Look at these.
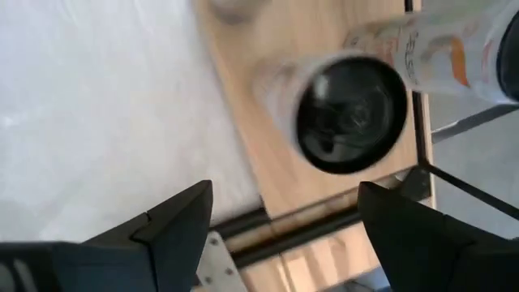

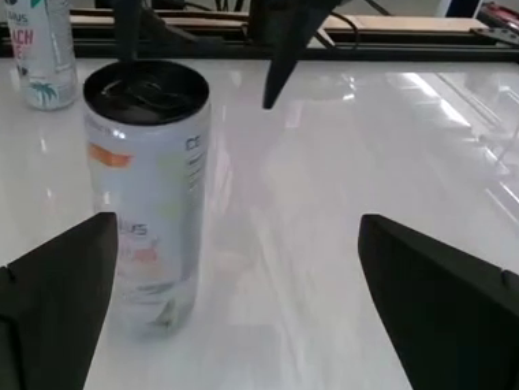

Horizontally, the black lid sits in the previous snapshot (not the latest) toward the right.
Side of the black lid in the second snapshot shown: left.
